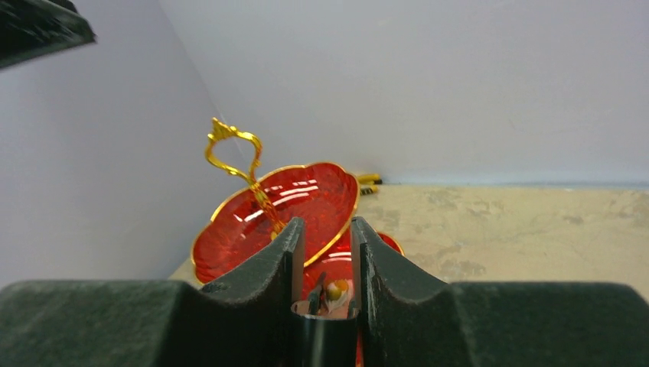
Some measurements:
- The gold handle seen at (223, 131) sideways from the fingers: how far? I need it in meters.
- Estimate: 0.077 m to the left.
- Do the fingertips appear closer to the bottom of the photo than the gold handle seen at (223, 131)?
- Yes.
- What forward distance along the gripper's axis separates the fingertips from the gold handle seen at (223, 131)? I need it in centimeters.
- The gold handle seen at (223, 131): 10.3 cm.
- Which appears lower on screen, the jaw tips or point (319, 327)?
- Point (319, 327) is lower in the picture.
